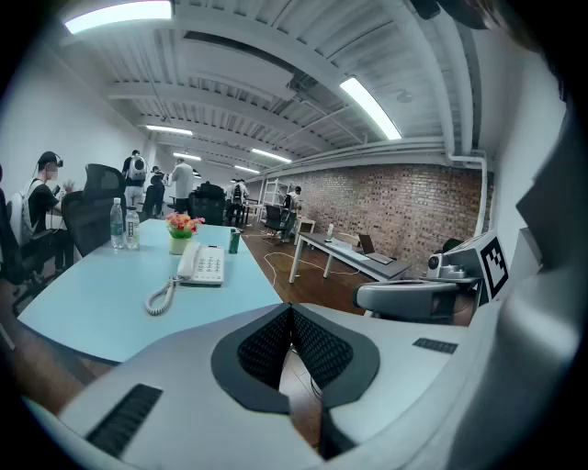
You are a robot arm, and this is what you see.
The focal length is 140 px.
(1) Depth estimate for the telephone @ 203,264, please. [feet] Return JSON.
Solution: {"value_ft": 1.5}
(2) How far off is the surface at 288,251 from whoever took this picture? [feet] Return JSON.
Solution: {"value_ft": 10.3}
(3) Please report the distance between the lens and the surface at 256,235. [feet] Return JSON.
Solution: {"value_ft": 12.4}
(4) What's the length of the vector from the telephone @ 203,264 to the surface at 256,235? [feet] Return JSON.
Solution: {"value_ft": 11.2}
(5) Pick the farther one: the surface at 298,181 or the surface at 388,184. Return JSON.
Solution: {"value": "surface at 298,181"}
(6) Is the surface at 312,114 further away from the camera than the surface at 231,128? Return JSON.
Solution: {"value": false}
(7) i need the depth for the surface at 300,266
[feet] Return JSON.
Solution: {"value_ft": 8.2}
